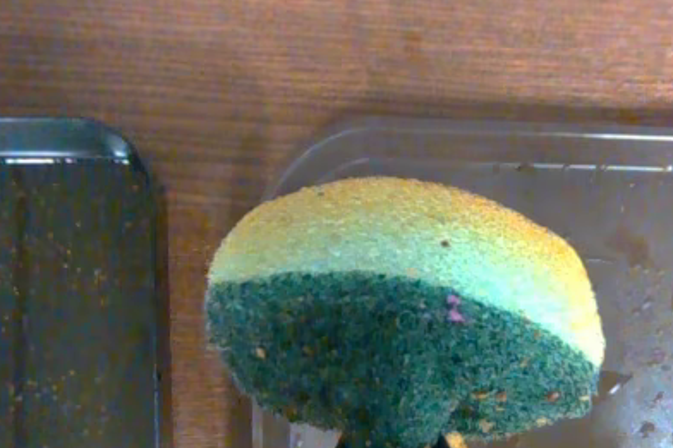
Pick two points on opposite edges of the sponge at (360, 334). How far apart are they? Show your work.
Actual size: about 5.3 cm
Edges: (239, 386), (570, 247)
Size in the image = sqrt((570 - 239)^2 + (386 - 247)^2) = 359 px
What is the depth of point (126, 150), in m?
0.204
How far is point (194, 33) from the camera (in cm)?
22.4
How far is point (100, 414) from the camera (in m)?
0.218
